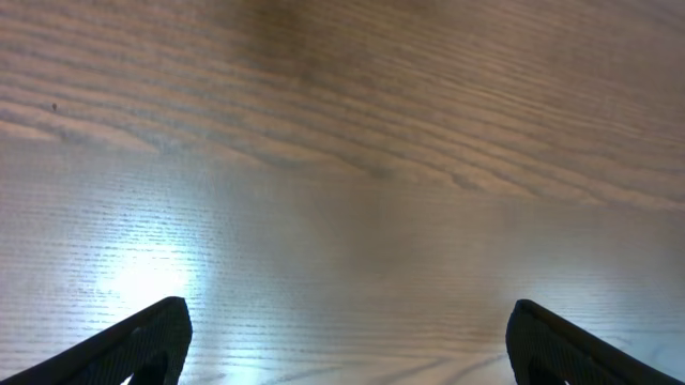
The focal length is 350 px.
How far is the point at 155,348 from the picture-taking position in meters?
0.08

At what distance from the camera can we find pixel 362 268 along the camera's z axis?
0.31m

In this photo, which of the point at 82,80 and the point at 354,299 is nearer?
the point at 82,80

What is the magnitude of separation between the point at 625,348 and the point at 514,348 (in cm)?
51.4

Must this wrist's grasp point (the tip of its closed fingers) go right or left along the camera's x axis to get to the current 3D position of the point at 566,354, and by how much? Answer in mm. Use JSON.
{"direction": "right", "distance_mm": 46}

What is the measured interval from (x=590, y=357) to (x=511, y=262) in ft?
1.08

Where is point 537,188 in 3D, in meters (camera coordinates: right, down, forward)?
(0.196, -0.004, 0.353)

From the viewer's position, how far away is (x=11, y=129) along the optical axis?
0.712 feet

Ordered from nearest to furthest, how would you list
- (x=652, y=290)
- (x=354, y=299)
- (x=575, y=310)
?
(x=354, y=299) < (x=575, y=310) < (x=652, y=290)

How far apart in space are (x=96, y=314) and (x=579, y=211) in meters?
0.46

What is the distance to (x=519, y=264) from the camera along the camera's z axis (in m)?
0.37

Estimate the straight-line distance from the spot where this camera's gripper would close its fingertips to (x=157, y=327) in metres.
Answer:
0.05

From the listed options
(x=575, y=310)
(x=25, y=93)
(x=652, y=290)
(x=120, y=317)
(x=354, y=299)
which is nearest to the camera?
(x=25, y=93)

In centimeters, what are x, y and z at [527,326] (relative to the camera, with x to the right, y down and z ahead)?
(4.5, 3.3, 8.5)

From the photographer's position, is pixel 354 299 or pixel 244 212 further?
pixel 354 299

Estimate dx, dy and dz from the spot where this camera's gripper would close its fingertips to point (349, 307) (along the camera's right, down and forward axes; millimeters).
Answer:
(4, 71, 221)

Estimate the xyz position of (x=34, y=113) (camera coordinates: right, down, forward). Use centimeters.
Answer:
(-19.8, -5.0, 21.9)

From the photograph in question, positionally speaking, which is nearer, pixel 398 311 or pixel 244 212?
pixel 244 212

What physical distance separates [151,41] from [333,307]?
0.25m

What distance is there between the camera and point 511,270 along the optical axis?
1.197 ft

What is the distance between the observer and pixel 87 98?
225 mm

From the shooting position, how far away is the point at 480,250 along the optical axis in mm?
347

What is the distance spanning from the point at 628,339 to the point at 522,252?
242mm

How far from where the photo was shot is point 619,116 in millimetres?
366

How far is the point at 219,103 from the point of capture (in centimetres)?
25.0

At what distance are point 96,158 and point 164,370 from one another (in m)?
0.21

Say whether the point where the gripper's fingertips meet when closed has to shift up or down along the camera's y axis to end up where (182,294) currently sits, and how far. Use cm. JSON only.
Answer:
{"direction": "down", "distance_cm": 4.6}
